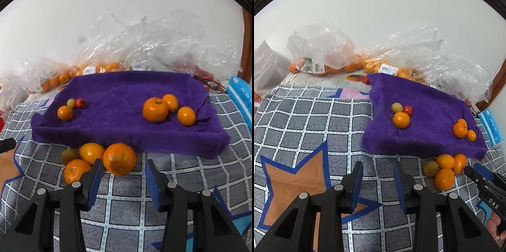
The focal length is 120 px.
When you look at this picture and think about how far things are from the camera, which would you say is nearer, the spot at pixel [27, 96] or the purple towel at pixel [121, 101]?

The purple towel at pixel [121, 101] is closest.

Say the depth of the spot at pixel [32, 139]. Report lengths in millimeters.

The spot at pixel [32, 139] sits about 197 mm away.

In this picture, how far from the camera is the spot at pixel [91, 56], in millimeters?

I'd say 338 mm.

